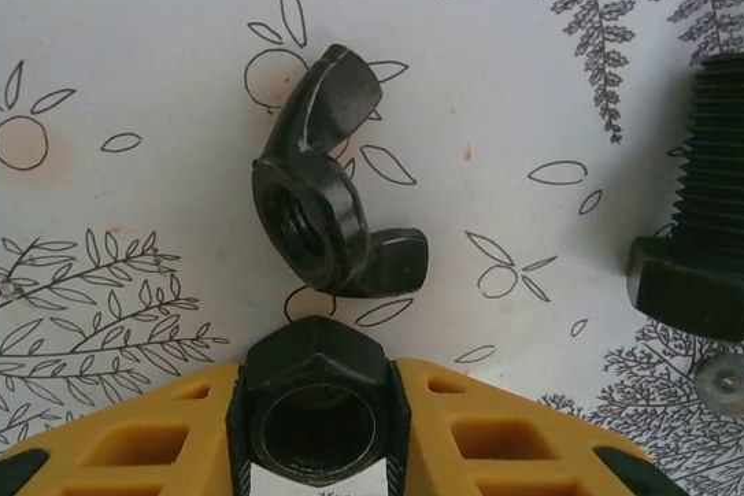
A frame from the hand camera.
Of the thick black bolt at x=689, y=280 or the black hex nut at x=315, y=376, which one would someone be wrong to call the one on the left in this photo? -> the thick black bolt
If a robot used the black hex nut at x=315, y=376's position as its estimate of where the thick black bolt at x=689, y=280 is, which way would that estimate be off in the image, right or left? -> left
